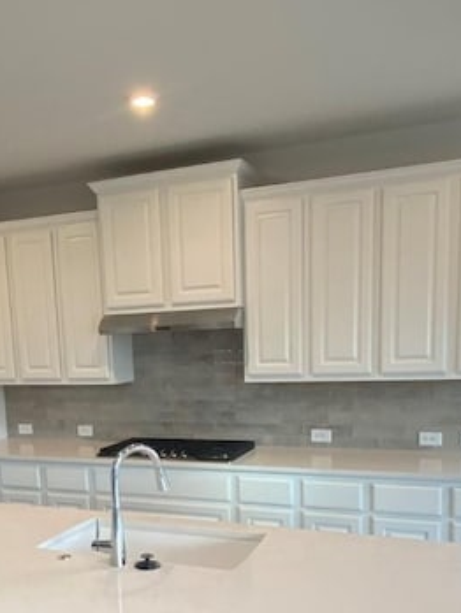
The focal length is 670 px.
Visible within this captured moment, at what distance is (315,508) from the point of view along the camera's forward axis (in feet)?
11.6

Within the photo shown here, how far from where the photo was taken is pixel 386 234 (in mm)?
3805

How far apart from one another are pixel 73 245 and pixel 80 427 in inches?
52.0

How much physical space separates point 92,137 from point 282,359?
1.62 metres

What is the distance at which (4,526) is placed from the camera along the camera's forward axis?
2.43 metres

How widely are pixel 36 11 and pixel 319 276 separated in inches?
81.2

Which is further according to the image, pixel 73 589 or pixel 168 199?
pixel 168 199

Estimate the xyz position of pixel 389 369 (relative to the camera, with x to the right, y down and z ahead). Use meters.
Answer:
(0.86, 0.38, 3.78)

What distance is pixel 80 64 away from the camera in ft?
9.26

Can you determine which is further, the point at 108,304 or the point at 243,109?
the point at 108,304

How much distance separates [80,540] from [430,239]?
2.41 meters

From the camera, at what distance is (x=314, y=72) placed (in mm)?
3131

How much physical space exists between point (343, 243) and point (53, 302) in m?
1.91

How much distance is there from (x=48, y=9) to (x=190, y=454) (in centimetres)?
243

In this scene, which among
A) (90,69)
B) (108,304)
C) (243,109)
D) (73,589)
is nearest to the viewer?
(73,589)

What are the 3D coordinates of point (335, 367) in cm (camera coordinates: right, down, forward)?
(58, 38, 386)

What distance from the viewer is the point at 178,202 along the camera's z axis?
4090mm

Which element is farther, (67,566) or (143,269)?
(143,269)

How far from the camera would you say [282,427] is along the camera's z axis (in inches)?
167

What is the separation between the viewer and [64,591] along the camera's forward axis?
1755 mm

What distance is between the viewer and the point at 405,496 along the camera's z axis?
341 cm

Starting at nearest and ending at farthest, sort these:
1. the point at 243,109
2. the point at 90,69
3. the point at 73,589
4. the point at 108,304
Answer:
the point at 73,589 < the point at 90,69 < the point at 243,109 < the point at 108,304

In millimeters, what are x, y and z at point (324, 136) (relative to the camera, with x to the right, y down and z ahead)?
(506, -910, 4126)
